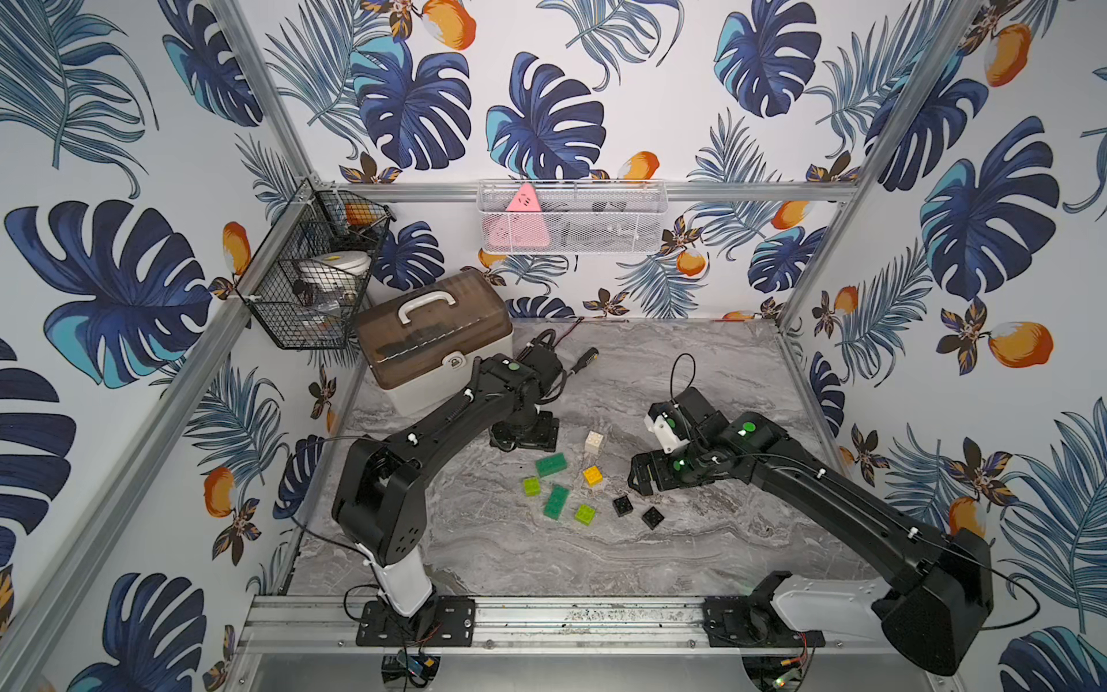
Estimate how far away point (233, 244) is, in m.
0.739
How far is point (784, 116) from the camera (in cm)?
84.5
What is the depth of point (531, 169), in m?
0.926
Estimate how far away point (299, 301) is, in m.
0.856
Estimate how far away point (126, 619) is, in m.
0.544
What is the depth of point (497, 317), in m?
0.981
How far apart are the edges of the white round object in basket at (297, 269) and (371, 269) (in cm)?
13.0
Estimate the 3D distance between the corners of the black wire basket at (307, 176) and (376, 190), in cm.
13.7
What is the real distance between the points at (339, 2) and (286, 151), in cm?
29.4
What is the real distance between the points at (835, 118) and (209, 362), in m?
1.181
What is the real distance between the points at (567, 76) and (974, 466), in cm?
95.5
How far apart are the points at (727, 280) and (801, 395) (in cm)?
35.1
